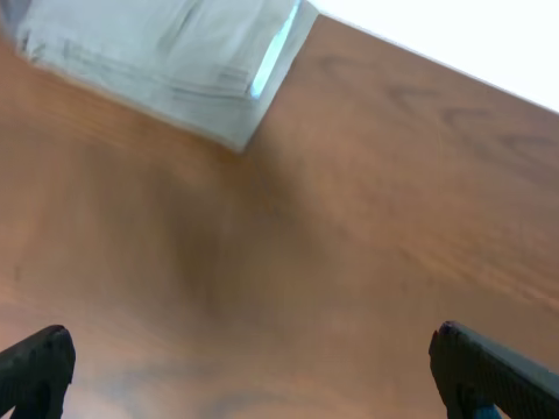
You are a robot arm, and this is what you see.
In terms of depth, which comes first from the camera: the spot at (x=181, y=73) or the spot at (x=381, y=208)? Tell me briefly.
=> That would be the spot at (x=181, y=73).
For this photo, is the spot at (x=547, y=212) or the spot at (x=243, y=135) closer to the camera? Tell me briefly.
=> The spot at (x=243, y=135), by the look of it.
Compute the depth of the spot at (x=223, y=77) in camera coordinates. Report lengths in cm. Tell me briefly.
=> Somewhere near 41.8 cm.
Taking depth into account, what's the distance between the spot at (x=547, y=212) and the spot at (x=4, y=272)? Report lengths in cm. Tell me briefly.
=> About 68.1 cm apart.
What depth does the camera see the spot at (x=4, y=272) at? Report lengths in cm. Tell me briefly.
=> Close to 33.3 cm.
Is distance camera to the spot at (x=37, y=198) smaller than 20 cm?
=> nope
